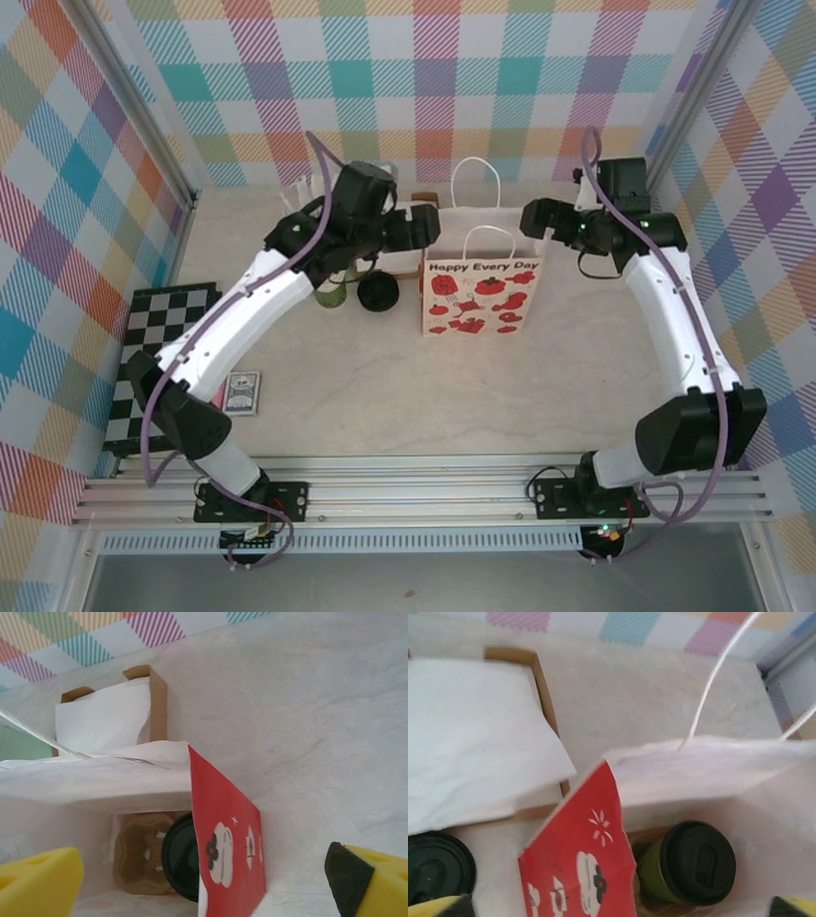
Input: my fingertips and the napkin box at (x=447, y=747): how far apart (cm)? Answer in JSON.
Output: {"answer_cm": 33.2}
